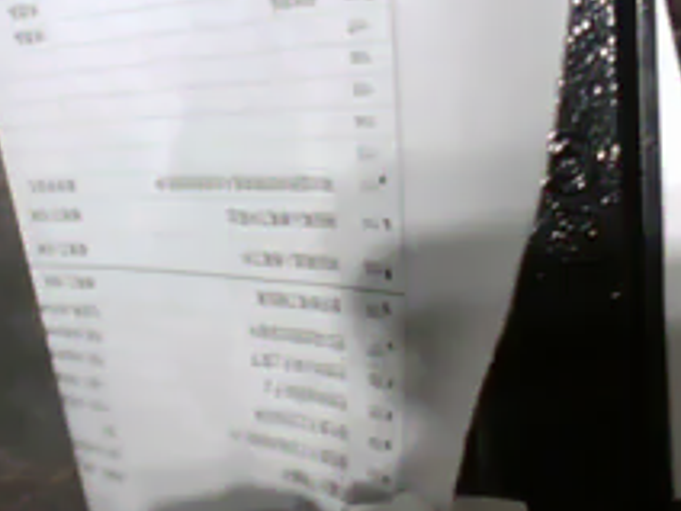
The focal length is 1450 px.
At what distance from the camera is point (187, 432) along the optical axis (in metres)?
0.31

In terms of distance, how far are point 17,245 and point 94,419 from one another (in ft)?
0.14

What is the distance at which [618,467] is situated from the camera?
329 millimetres

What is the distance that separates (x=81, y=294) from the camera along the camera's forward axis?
0.32 m

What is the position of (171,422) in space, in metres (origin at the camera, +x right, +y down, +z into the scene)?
(-0.037, 0.036, 0.314)

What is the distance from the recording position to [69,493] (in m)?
0.33

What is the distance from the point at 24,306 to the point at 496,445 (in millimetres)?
109

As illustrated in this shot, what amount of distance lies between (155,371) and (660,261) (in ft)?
0.37

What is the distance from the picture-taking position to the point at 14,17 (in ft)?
1.02

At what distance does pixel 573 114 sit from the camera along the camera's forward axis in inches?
12.54

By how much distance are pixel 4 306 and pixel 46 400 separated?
0.02 meters

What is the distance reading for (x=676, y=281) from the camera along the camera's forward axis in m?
0.33

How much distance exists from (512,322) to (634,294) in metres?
0.03

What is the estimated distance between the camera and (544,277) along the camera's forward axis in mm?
323

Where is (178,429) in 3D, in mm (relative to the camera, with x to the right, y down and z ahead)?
(-35, 37, 313)

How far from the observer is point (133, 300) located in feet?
1.03

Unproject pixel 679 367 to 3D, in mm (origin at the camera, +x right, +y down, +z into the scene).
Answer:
(74, 25, 333)
